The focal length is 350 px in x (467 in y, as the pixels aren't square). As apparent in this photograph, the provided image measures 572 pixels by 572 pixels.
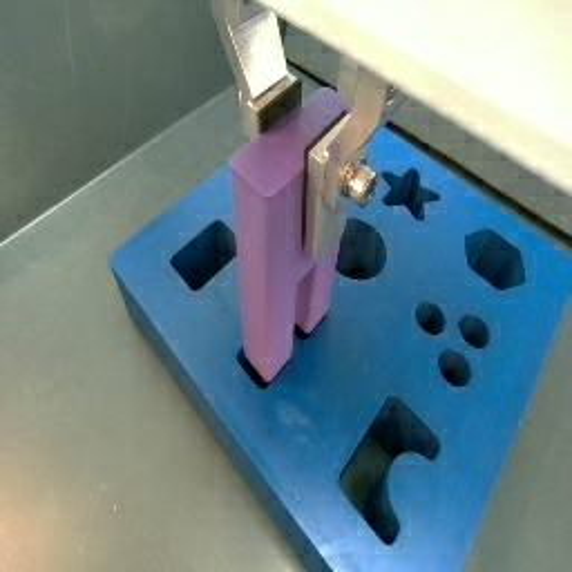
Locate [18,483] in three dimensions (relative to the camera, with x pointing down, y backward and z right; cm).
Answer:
(8.9, -20.7, -15.6)

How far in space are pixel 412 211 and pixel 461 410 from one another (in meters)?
0.140

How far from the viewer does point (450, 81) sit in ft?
0.216

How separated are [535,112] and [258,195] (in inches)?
3.15

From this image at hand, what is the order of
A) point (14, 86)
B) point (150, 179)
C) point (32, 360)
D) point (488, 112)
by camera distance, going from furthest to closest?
point (150, 179), point (14, 86), point (32, 360), point (488, 112)

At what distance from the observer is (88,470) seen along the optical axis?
8.34 inches

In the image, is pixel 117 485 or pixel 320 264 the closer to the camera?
pixel 320 264

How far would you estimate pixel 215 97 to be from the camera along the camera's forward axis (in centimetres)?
40.8

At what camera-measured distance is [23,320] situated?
0.849 feet

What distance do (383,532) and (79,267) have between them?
0.869ft

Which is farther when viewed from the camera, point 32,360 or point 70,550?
point 32,360

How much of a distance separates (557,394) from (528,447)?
0.045 meters

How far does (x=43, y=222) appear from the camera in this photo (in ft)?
1.005

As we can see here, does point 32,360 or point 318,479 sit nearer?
point 318,479

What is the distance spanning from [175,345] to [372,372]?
11.2cm

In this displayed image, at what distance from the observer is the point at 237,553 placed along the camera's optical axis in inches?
7.68

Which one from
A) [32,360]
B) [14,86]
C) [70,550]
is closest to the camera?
[70,550]

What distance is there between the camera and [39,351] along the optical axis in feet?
0.812

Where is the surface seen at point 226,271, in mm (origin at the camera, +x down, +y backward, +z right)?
(-7, -225, -34)

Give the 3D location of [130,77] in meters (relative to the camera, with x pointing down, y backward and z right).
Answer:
(-0.150, -0.331, -0.143)

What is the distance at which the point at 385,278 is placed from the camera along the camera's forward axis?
8.98 inches

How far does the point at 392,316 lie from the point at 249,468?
0.108 meters

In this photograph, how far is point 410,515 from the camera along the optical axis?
163mm
